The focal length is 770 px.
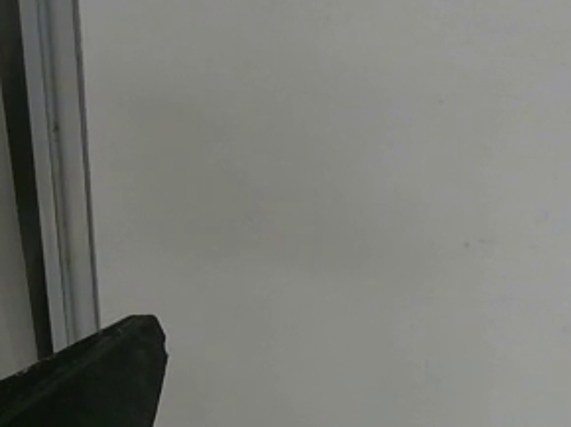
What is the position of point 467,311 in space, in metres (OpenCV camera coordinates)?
(0.092, 0.050, 0.381)

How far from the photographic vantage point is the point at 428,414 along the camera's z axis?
409mm

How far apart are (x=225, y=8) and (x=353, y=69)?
0.216 ft

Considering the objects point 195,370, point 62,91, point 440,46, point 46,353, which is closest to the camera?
point 440,46

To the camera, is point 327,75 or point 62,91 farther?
point 62,91

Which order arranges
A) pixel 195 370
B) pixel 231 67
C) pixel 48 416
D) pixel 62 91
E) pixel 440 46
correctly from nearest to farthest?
pixel 48 416 → pixel 440 46 → pixel 231 67 → pixel 62 91 → pixel 195 370

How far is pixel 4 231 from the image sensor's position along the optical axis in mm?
496

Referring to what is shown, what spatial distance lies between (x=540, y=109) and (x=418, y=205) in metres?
0.074

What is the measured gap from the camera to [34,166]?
0.449 meters

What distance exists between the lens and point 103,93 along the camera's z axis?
1.326 ft

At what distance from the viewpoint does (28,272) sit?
0.502m

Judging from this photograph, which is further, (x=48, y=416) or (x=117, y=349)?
(x=117, y=349)

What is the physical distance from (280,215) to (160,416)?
155 mm

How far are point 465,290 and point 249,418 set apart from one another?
0.153 metres

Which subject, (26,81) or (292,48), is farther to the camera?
(26,81)

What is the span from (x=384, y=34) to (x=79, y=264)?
218 millimetres

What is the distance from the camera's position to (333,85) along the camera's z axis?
364 millimetres

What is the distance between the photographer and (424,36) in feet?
1.125

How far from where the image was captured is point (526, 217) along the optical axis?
0.355 metres

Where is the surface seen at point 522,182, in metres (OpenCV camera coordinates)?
(0.111, -0.015, 0.351)

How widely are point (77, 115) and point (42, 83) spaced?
0.025 m

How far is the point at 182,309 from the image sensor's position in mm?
435

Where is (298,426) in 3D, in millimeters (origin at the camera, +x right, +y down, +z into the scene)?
(8, 121, 438)
